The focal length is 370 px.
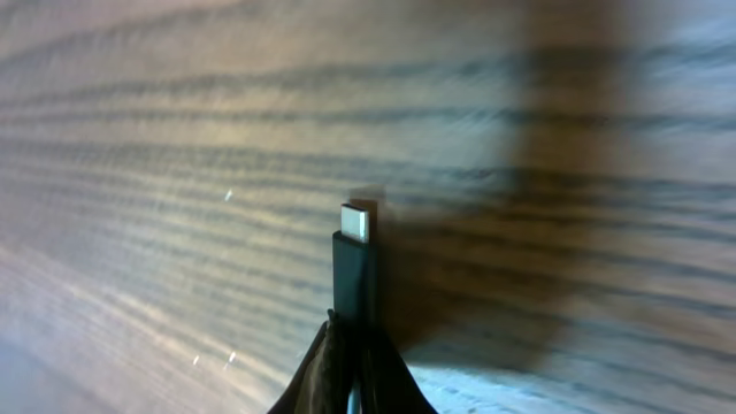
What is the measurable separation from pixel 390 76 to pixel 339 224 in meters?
0.04

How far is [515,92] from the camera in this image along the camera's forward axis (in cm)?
6.6

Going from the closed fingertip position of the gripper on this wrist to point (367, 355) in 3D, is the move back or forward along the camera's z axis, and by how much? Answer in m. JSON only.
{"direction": "back", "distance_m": 0.020}

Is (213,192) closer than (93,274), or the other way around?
(213,192)

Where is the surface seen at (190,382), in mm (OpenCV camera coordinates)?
(-66, 67, 139)

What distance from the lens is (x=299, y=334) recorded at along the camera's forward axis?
0.11 metres

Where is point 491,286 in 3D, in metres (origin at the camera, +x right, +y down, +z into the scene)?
(0.027, 0.017, 0.079)

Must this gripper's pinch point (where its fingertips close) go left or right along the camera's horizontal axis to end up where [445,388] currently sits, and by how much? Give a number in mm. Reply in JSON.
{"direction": "right", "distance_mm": 20}

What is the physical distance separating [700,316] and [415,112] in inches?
2.49

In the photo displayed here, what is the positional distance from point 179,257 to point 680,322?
0.415 ft

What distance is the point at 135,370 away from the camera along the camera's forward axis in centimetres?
15.3

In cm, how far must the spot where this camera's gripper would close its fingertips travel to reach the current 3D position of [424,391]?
2.0

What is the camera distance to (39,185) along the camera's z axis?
0.14 metres

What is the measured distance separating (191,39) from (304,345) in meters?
0.09

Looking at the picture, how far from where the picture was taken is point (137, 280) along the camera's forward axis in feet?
0.43

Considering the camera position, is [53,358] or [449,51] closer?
[449,51]

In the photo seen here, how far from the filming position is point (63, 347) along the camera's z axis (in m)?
0.17

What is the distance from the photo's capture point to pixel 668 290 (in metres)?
0.07

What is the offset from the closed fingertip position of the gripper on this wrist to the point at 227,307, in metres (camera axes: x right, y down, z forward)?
(-0.043, -0.003, 0.022)

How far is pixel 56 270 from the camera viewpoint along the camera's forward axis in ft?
0.50

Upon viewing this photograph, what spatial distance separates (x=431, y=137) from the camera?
74 millimetres

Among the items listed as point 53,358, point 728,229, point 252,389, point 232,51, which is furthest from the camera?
point 53,358

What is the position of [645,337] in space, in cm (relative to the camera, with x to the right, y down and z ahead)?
(5.4, 2.5, 7.0)

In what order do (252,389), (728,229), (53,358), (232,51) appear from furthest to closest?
(53,358) > (252,389) > (232,51) > (728,229)

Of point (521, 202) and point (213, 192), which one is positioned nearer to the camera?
point (521, 202)

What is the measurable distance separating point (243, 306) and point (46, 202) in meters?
0.09
